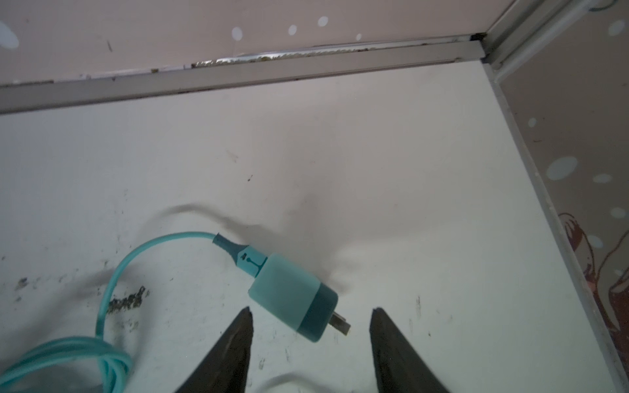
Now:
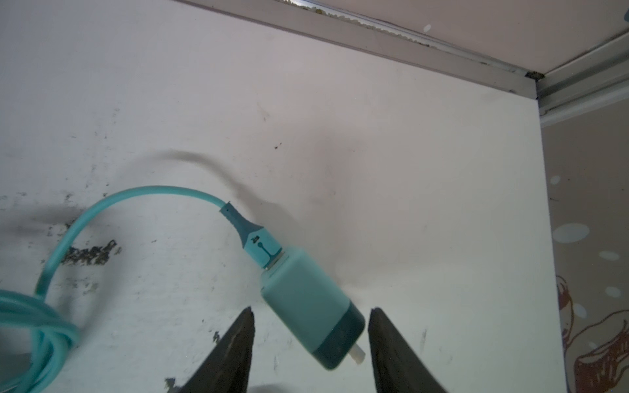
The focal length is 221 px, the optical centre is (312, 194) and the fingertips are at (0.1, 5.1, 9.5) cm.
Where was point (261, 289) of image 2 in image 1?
[248, 293]
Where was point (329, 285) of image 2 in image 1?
[302, 275]
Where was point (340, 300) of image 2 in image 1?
[312, 284]
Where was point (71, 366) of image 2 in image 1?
[131, 388]
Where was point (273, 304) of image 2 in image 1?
[260, 302]
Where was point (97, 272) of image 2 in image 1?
[136, 313]
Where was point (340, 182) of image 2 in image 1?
[308, 190]
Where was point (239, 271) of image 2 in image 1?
[241, 286]
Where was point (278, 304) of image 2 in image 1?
[263, 301]
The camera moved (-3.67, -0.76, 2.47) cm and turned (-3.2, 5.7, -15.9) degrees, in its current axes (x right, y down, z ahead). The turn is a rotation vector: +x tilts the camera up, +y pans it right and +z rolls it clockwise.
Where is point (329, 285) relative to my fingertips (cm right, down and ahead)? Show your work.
Match in image 1: (302, 275)
Lens distortion: small
Without the rotation = (302, 275) rotated by (3.2, -5.7, 15.9) degrees = (260, 254)
Parallax in x = 260 - 329 = -69 px
Pixels from centre = 260 - 312 = -52 px
Depth = (focal length · move right - pixels from centre · move ahead) / parallax = (221 · (-3.67) - (-52) · 2.47) / (-69) = (-811.07 - (-128.44)) / (-69) = -682.63 / (-69) = 9.9 cm
Right of the camera ≈ 0.8 cm
Down from the camera ≈ 3.8 cm
From the fingertips = (right, down, depth) - fingertips = (0.8, 3.8, 9.9) - (0.1, 5.1, 9.5) = (0.7, -1.3, 0.4) cm
Would the fingertips close on that exact spot? maybe
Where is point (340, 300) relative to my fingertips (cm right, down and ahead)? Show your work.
Match in image 1: (312, 284)
Lens distortion: small
Without the rotation = (312, 284) rotated by (3.2, -5.7, 15.9) degrees = (268, 265)
Parallax in x = 268 - 340 = -72 px
Pixels from centre = 268 - 312 = -44 px
Depth = (focal length · move right - pixels from centre · move ahead) / parallax = (221 · (-3.67) - (-44) · 2.47) / (-72) = (-811.07 - (-108.68)) / (-72) = -702.39 / (-72) = 9.8 cm
Right of the camera ≈ 1.2 cm
Down from the camera ≈ 4.4 cm
From the fingertips = (right, down, depth) - fingertips = (1.2, 4.4, 9.8) - (0.1, 5.1, 9.5) = (1.1, -0.7, 0.3) cm
Would the fingertips close on that exact spot? maybe
